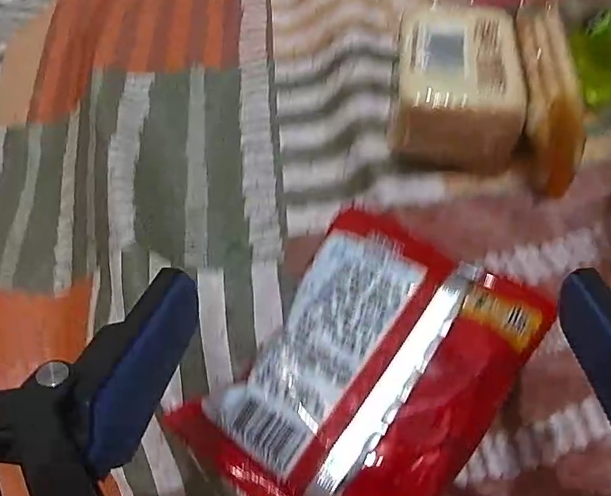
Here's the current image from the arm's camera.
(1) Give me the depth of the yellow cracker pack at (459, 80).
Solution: about 18.0 centimetres
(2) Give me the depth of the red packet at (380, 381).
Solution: about 13.9 centimetres
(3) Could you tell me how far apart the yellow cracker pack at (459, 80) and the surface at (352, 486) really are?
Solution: about 15.4 centimetres
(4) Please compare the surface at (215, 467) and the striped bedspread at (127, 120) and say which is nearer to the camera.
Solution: the surface at (215, 467)
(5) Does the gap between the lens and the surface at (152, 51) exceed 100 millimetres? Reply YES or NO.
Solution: YES
